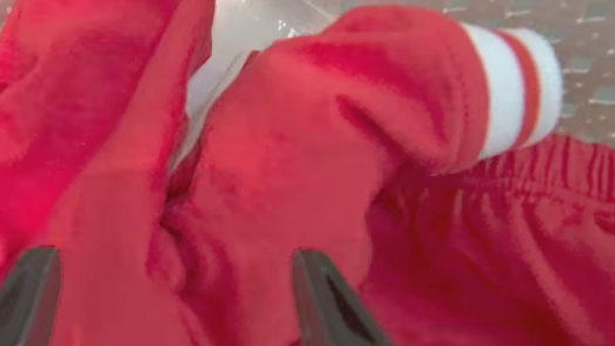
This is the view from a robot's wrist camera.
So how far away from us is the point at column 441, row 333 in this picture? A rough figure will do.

about 16 cm

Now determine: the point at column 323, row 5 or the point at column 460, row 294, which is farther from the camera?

the point at column 323, row 5

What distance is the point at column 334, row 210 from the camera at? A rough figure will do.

about 14 cm

